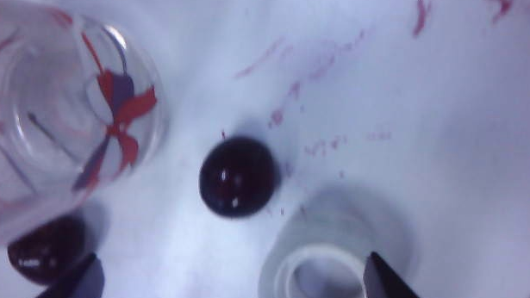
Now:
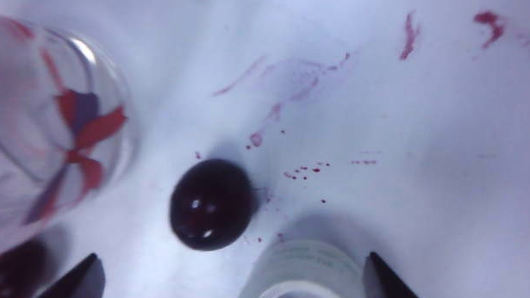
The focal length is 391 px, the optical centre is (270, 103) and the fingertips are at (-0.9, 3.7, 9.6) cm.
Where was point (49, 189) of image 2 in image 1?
[93, 160]
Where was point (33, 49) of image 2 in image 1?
[73, 32]
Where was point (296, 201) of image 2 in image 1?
[316, 174]
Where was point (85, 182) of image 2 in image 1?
[123, 157]
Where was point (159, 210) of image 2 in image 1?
[189, 185]
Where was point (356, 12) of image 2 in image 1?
out of view
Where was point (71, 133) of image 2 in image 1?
[110, 110]
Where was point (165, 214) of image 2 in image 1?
[197, 187]
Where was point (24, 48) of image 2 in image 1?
[66, 32]
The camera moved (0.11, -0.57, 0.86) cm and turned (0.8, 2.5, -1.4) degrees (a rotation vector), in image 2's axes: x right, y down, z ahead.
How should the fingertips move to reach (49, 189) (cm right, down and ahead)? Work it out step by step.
Match in image 1: (93, 160)
Lens distortion: small
With the camera's turn undone = (93, 160) rotated by (-0.8, -2.5, 1.4) degrees = (70, 162)
Parallax in y = 162 - 189 = -27 px
Pixels from centre = 162 - 103 = 59 px
Depth = (focal length * move down - pixels from centre * move ahead) / parallax = (391 * (-0.57) - 59 * 0.86) / (-27) = (-222.87 - 50.74) / (-27) = -273.61 / (-27) = 10.1 cm
Right of the camera = (x - centre x) * depth / focal length = (49 - 270) * 10.1 / 391 = -5.7 cm
Down from the camera = (y - centre y) * depth / focal length = (189 - 103) * 10.1 / 391 = 2.2 cm
From the fingertips = (right, down, depth) - fingertips = (-5.7, 2.2, 10.1) - (-0.9, 3.7, 9.6) = (-4.8, -1.5, 0.5) cm
Between the fingers? maybe
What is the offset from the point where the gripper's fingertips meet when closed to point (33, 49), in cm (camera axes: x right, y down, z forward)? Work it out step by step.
Match in image 1: (73, 32)
Lens distortion: small
With the camera's turn undone = (73, 32) rotated by (-0.8, -2.5, 1.4) degrees = (53, 31)
Parallax in x = 53 - 33 = 20 px
Pixels from centre = 53 - 270 = -217 px
Depth = (focal length * move right - pixels from centre * move ahead) / parallax = (391 * 0.11 - (-217) * 0.86) / 20 = (43.01 - (-186.62)) / 20 = 229.63 / 20 = 11.5 cm
Right of the camera = (x - centre x) * depth / focal length = (33 - 270) * 11.5 / 391 = -7.0 cm
Down from the camera = (y - centre y) * depth / focal length = (49 - 103) * 11.5 / 391 = -1.6 cm
From the fingertips = (right, down, depth) - fingertips = (-7.0, -1.6, 11.5) - (-0.9, 3.7, 9.6) = (-6.1, -5.3, 1.9) cm
Between the fingers? no
